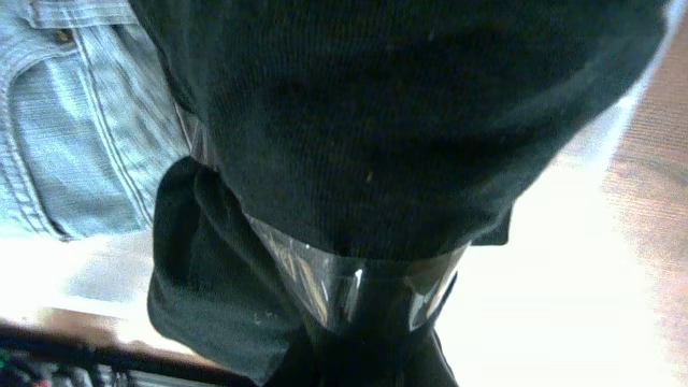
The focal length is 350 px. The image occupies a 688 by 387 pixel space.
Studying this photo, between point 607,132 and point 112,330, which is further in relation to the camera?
point 112,330

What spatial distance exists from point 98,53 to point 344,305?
0.165m

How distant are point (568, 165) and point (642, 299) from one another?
0.158 meters

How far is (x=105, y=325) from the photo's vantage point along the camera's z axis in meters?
0.408

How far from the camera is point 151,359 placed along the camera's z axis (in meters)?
0.431

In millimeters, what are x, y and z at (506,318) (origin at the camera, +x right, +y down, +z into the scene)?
(160, 122, 335)

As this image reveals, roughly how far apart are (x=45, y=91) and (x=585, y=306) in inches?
16.73

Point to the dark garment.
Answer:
[431, 108]

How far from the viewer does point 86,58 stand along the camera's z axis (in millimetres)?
160

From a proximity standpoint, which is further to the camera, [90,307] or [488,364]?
[90,307]

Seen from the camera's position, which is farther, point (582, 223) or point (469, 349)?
point (469, 349)

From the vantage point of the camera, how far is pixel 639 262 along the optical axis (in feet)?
0.957

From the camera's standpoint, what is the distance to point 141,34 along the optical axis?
156mm

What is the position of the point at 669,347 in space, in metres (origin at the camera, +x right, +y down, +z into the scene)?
(0.311, 0.148, 0.329)

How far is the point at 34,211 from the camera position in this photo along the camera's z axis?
0.184m

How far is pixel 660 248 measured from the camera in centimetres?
28.3

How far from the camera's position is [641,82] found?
230mm

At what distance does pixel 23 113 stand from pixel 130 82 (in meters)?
0.056
